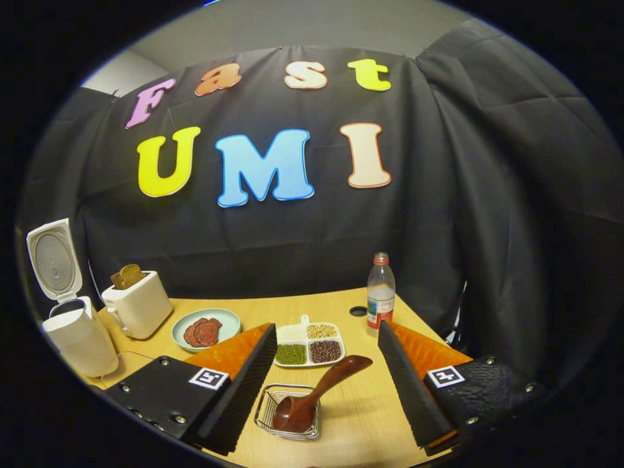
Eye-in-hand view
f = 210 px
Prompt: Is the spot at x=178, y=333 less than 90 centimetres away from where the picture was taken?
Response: yes

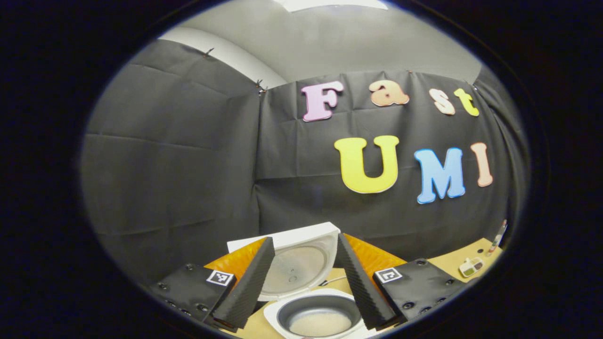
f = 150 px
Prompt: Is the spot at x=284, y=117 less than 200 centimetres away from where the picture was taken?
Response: yes

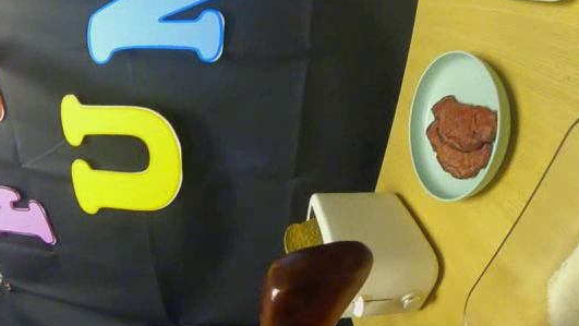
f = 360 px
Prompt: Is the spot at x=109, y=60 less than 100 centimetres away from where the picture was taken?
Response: yes

